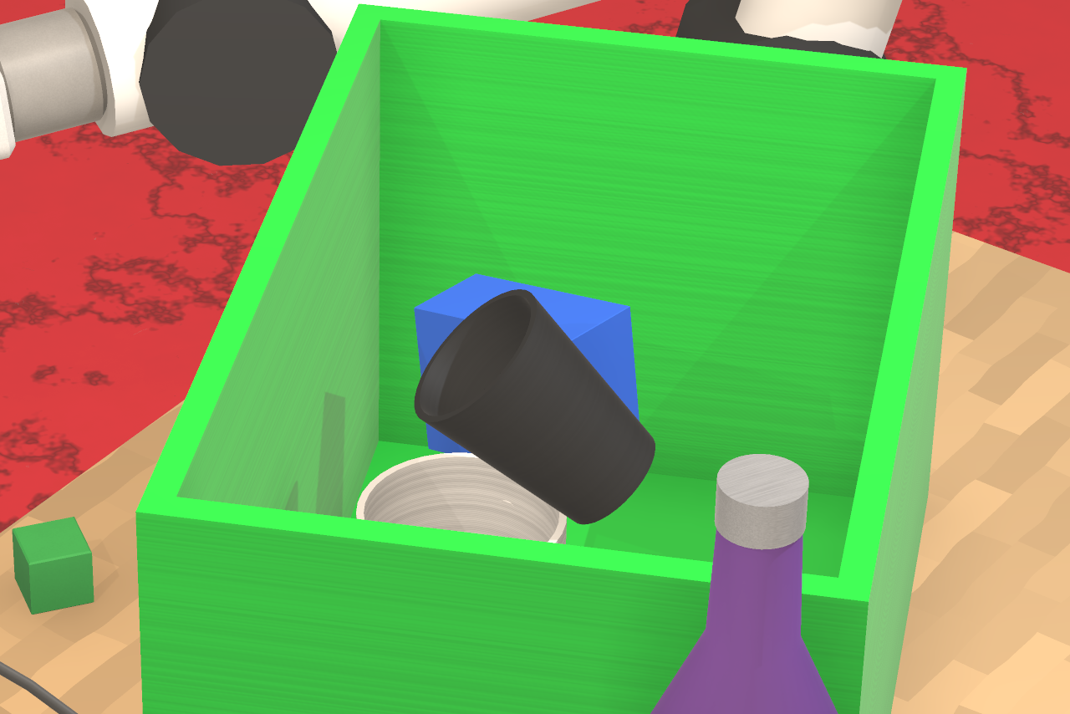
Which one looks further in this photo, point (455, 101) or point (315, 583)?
point (455, 101)

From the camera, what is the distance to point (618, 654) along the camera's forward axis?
1.496m

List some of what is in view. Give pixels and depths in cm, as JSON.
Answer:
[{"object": "cube", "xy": [53, 565], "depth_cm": 180.0}]

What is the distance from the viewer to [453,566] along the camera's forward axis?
1.488 metres

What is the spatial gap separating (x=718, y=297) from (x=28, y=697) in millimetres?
345

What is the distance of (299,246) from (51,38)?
309 mm

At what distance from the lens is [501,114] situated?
1.816 m

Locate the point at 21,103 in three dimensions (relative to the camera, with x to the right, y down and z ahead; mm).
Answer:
(-234, -116, 1937)

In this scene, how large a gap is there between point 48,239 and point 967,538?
1.824m

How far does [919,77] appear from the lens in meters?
1.771

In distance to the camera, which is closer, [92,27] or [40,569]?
[40,569]

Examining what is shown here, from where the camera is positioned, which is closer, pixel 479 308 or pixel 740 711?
pixel 740 711

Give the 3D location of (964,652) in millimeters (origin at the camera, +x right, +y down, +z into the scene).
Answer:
(182, 126, 1804)

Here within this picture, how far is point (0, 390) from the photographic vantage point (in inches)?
133.71

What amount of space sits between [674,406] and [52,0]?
2143mm

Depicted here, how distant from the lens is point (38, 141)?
3721mm

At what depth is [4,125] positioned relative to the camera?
1926mm

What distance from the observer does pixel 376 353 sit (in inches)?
74.33
